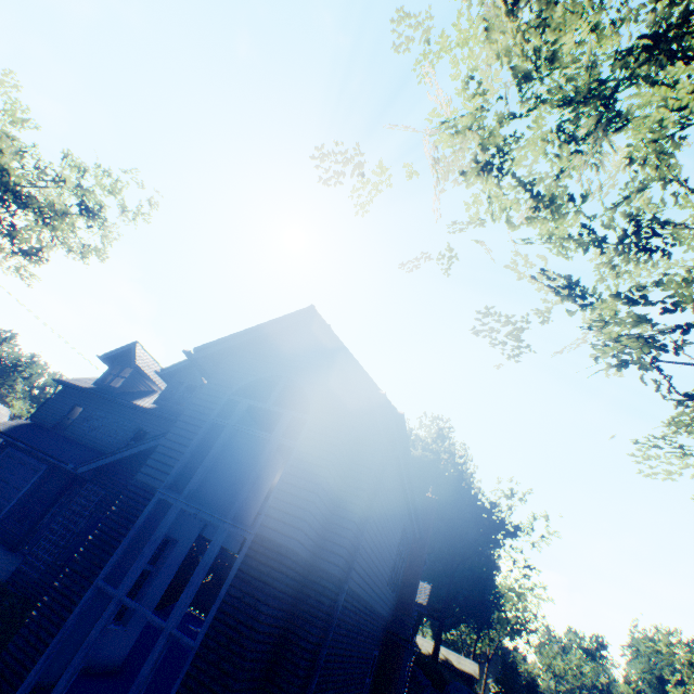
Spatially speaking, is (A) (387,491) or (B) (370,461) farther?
(A) (387,491)

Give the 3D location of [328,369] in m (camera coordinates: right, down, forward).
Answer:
(-0.47, 0.55, 8.59)

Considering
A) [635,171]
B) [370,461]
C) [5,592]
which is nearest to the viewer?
[635,171]

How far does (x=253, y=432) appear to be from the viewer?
25.7ft

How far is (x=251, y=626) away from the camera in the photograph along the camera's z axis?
539 cm

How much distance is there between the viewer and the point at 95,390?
18766 mm

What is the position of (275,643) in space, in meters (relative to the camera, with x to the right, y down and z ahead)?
(-1.22, 5.08, 5.95)

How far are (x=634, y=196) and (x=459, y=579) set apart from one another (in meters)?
61.9

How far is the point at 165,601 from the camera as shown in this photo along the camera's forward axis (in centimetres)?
1633

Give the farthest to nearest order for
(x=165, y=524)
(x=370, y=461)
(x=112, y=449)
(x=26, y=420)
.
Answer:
(x=26, y=420) > (x=112, y=449) > (x=370, y=461) > (x=165, y=524)

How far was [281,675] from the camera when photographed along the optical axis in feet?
19.1

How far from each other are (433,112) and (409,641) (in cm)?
1784

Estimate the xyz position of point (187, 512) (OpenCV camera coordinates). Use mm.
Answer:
(-4440, 4591, 9633)

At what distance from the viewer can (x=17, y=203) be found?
1969 centimetres

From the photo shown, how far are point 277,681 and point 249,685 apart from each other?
62 cm

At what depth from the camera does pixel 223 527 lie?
6.49 meters

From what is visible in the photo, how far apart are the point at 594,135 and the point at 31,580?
16.2m

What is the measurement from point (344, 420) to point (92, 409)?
17.1 metres

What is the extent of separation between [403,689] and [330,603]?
2348 cm

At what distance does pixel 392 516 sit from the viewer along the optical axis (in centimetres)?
1054

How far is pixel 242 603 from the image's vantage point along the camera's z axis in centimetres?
562

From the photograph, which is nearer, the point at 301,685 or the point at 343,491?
the point at 301,685

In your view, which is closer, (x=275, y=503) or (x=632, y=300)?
(x=632, y=300)
